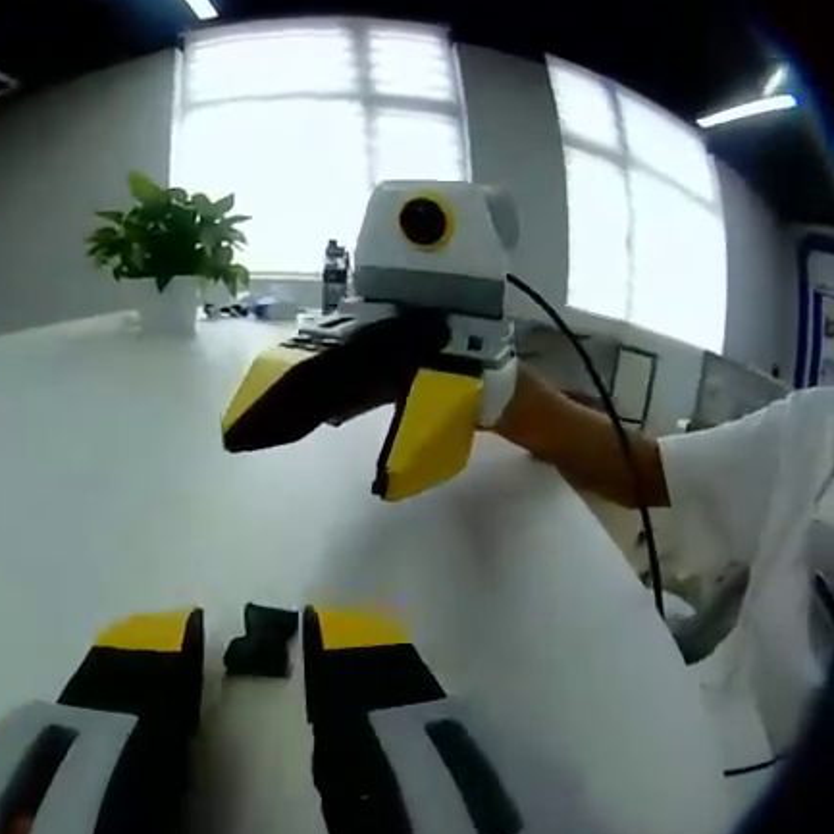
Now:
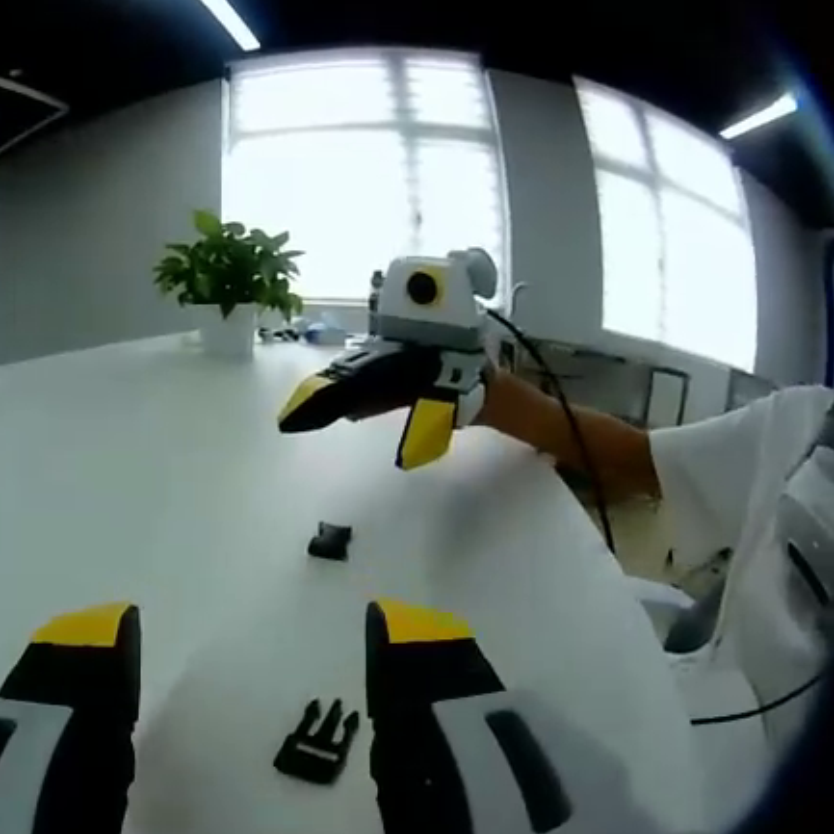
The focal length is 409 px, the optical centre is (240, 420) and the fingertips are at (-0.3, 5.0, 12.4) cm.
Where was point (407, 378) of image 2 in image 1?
[402, 352]
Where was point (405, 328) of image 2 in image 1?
[398, 282]
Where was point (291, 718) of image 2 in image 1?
out of view
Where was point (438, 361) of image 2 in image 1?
[444, 327]
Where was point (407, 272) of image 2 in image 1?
[400, 201]
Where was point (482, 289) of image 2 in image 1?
[504, 231]
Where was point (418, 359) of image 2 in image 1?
[418, 324]
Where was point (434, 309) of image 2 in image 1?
[441, 252]
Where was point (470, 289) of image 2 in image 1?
[492, 227]
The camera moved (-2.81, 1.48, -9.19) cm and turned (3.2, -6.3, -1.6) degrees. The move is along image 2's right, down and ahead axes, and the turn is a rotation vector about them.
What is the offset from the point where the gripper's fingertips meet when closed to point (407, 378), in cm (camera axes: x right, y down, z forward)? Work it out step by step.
Same point in image 1: (402, 352)
Lens distortion: too large to triangulate
Depth ≈ 27.1 cm
Right of the camera ≈ 11.8 cm
Down from the camera ≈ -3.0 cm
From the fingertips = (right, down, depth) - fingertips = (11.8, -3.0, 27.1) - (-0.3, 5.0, 12.4) = (12.1, -8.0, 14.7) cm
Between the fingers? no
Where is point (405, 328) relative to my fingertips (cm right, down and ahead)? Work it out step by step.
Same point in image 1: (398, 282)
Lens distortion: too large to triangulate
Depth ≈ 27.3 cm
Right of the camera ≈ 11.9 cm
Down from the camera ≈ -6.7 cm
From the fingertips = (right, down, depth) - fingertips = (11.9, -6.7, 27.3) - (-0.3, 5.0, 12.4) = (12.2, -11.7, 14.9) cm
Between the fingers? no
